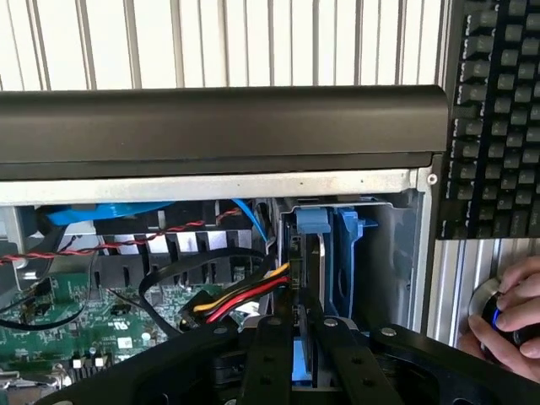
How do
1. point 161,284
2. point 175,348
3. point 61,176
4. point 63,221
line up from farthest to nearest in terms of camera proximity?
point 161,284 > point 63,221 > point 61,176 > point 175,348

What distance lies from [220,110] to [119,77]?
208 millimetres

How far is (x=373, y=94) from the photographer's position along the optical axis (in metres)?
0.149

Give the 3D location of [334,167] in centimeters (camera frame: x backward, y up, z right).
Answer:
(-15.1, 1.8, 2.9)

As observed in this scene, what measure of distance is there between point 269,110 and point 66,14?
0.257 m

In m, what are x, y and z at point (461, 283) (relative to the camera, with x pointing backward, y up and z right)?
(-0.365, -0.085, 0.213)

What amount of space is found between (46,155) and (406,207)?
17.2cm

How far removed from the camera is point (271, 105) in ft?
0.472

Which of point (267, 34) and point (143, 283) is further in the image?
point (267, 34)

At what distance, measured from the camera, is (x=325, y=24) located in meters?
0.301

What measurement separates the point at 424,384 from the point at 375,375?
0.024 meters

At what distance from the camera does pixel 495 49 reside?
0.276 meters

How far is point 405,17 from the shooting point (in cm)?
30.5

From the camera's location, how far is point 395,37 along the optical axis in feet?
1.007

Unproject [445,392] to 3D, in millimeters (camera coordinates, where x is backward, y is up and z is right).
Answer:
(-84, -48, 45)

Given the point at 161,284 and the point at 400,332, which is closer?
the point at 400,332

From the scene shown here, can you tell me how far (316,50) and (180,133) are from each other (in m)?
0.215

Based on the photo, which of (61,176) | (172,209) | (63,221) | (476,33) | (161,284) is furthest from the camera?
(476,33)

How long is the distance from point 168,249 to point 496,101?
297 millimetres

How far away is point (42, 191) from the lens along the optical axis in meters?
0.145

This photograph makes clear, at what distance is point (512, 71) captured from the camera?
0.281 m

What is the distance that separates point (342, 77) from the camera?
1.021ft
